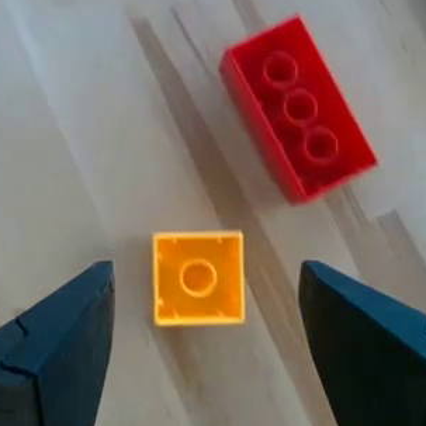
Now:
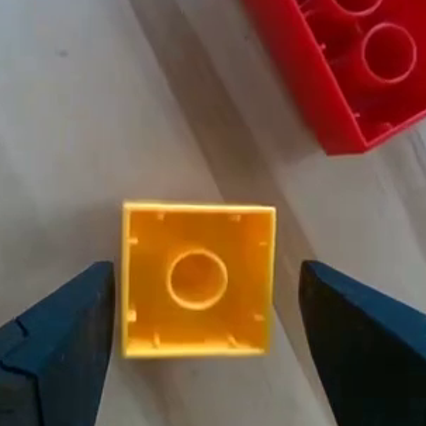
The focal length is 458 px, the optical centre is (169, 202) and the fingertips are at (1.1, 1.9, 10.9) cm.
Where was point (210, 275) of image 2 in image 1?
[206, 275]
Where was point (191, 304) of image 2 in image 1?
[196, 293]
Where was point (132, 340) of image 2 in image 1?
[161, 316]
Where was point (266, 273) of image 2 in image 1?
[239, 273]
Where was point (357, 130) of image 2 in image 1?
[301, 188]
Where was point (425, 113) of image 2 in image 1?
[342, 180]
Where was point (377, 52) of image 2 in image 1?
[314, 144]
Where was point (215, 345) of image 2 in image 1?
[211, 317]
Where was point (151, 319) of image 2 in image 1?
[171, 303]
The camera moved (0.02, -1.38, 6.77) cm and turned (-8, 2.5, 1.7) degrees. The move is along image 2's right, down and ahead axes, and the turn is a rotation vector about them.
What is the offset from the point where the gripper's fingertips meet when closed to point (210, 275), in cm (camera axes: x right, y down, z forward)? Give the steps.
In image 1: (206, 275)
Lens distortion: small
Corrected for the turn = (206, 275) rotated by (8, -2.5, -1.7) degrees = (187, 210)
Disparity in y = 210 - 275 = -65 px
Pixels from centre = 210 - 202 = 8 px
Depth = (focal length * move down - pixels from centre * move ahead) / disparity = (458 * (-1.38) - 8 * 6.77) / (-65) = (-632.04 - 54.16) / (-65) = -686.2 / (-65) = 10.6 cm
Right of the camera = (x - centre x) * depth / focal length = (210 - 169) * 10.6 / 458 = 0.9 cm
Down from the camera = (y - centre y) * depth / focal length = (275 - 202) * 10.6 / 458 = 1.7 cm
From the fingertips = (right, down, depth) - fingertips = (0.9, 1.7, 10.6) - (1.1, 1.9, 10.9) = (-0.2, -0.2, -0.3) cm
Between the fingers? yes
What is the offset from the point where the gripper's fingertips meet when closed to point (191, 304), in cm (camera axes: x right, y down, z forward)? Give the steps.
In image 1: (196, 293)
Lens distortion: small
Corrected for the turn = (196, 293) rotated by (8, -2.5, -1.7) degrees = (177, 227)
Disparity in y = 227 - 304 = -77 px
Pixels from centre = 227 - 202 = 25 px
Depth = (focal length * move down - pixels from centre * move ahead) / disparity = (458 * (-1.38) - 25 * 6.77) / (-77) = (-632.04 - 169.25) / (-77) = -801.29 / (-77) = 10.4 cm
Right of the camera = (x - centre x) * depth / focal length = (191 - 169) * 10.4 / 458 = 0.5 cm
Down from the camera = (y - centre y) * depth / focal length = (304 - 202) * 10.4 / 458 = 2.3 cm
From the fingertips = (right, down, depth) - fingertips = (0.5, 2.3, 10.4) - (1.1, 1.9, 10.9) = (-0.6, 0.4, -0.5) cm
Between the fingers? yes
